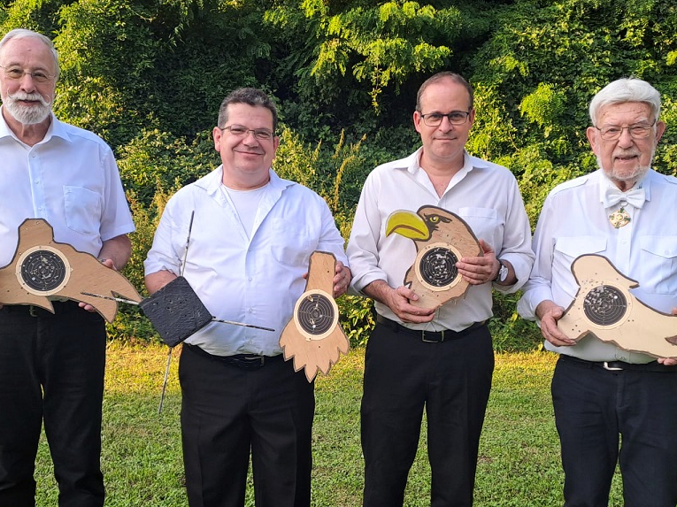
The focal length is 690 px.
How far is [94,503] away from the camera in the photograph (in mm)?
2785

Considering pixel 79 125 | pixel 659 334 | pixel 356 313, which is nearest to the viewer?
pixel 659 334

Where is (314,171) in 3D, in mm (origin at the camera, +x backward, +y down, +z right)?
(-10314, -1197, -353)

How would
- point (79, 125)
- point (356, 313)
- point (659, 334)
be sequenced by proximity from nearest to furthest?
point (659, 334) → point (356, 313) → point (79, 125)

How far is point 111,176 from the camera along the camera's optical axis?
2.95 metres

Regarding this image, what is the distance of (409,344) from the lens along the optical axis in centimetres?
278

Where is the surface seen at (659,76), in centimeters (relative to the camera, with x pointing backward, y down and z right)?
(-1268, -312, 571)

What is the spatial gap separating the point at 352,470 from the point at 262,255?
2.44 m

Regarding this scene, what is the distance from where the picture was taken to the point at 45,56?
272 cm

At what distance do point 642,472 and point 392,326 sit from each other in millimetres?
1108

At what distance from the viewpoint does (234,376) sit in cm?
268

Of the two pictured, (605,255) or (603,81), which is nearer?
(605,255)

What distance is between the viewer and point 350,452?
16.1 ft

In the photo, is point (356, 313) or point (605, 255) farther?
point (356, 313)

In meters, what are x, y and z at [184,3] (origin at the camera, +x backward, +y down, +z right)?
(-12.50, -4.37, -2.70)

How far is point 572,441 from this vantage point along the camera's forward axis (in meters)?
2.73

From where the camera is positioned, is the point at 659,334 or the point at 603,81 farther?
the point at 603,81

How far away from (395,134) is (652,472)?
11189mm

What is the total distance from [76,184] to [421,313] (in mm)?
1452

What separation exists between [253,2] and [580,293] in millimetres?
11885

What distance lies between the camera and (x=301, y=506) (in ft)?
9.16

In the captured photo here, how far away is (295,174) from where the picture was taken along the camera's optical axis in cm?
949

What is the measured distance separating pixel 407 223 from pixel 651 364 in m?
1.07
